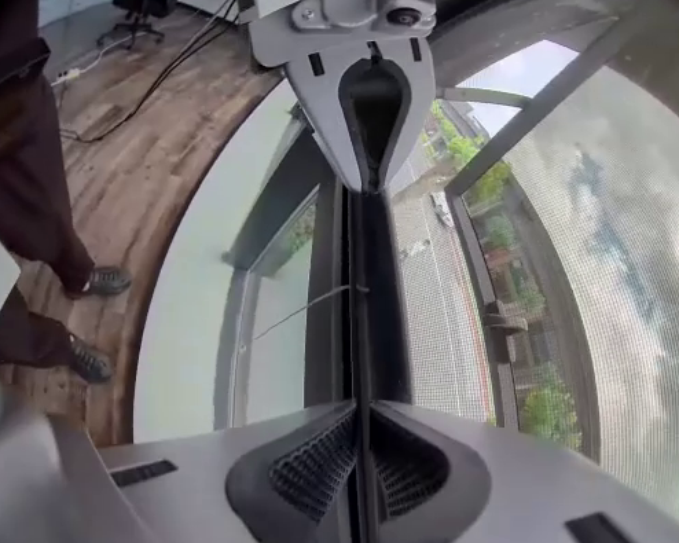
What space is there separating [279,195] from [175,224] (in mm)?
721

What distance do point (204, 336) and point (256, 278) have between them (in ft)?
1.177

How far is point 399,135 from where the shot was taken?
12.8 centimetres

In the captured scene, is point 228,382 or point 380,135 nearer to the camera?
point 380,135

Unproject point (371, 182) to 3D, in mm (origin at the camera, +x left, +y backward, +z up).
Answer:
(-24, -156, 70)

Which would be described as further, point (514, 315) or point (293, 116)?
point (293, 116)

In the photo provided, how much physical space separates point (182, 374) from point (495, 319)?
1.054 meters

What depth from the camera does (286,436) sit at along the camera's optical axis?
0.188ft

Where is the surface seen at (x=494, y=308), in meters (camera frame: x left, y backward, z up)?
(-0.305, -0.341, -0.067)

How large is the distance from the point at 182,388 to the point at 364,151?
99.3cm

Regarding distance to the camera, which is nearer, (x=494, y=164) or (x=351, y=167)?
(x=351, y=167)

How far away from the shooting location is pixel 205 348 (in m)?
0.777

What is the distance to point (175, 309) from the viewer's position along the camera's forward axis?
751mm

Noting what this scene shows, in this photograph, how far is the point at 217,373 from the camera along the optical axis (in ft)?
2.525

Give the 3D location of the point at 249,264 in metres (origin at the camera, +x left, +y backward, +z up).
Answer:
(0.434, -0.975, 0.039)

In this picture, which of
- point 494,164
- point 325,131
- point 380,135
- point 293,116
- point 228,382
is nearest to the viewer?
point 325,131

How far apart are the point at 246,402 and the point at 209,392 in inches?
6.46

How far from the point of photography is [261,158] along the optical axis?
1.336 meters

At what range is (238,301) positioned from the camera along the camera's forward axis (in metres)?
0.943

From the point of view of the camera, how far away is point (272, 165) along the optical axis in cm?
137.6

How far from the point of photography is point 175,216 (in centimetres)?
94.4

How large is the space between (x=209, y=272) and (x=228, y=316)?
0.730ft

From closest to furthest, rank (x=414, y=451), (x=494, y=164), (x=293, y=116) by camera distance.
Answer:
(x=414, y=451) < (x=494, y=164) < (x=293, y=116)
